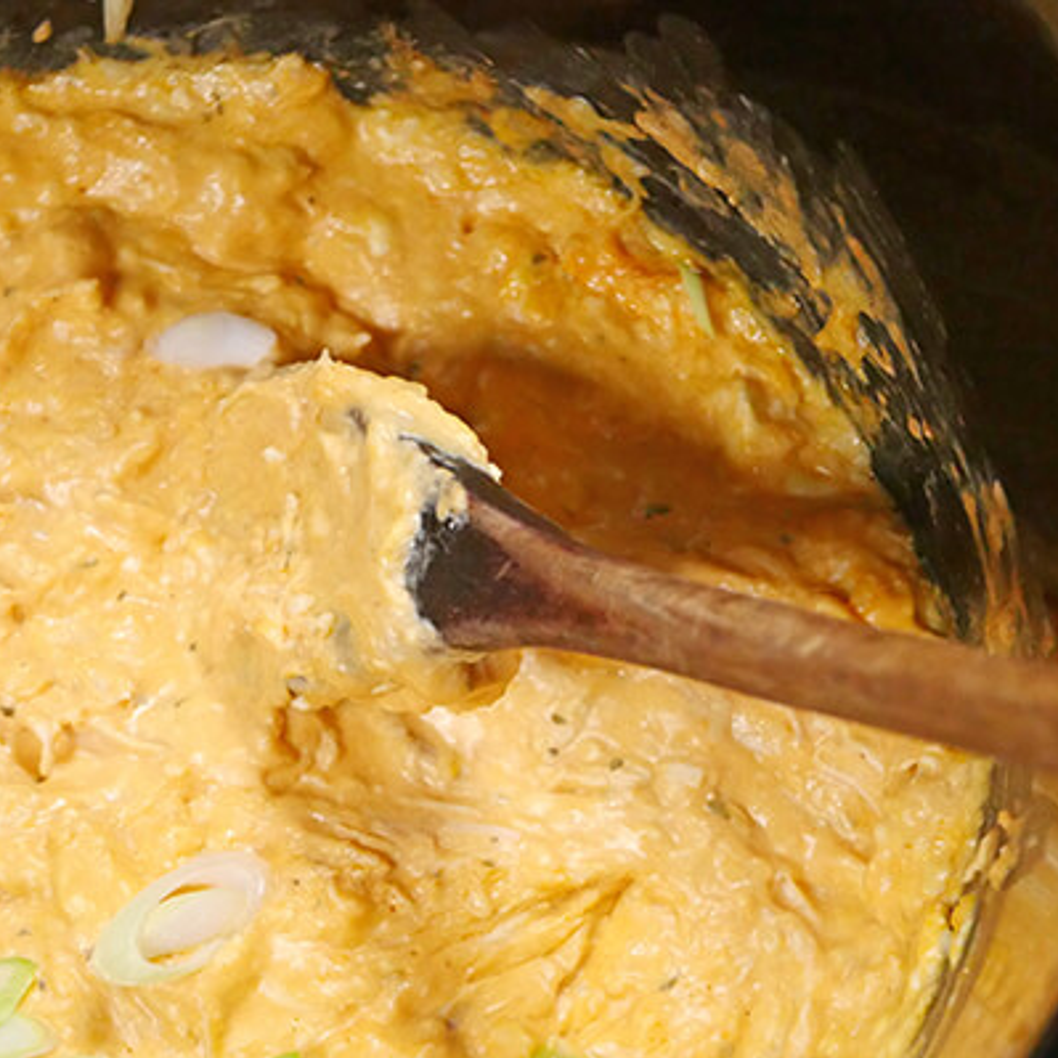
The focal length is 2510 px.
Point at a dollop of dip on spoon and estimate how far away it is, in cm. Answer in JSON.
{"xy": [322, 534], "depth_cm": 31.4}
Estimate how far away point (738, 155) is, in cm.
34.1
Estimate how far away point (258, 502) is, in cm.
32.5
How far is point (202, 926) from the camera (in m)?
0.328
